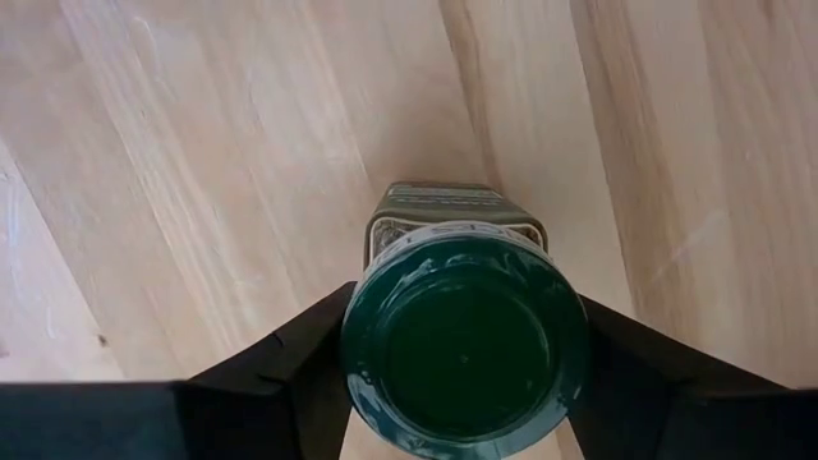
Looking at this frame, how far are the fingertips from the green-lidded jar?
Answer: Approximately 3.5 centimeters.
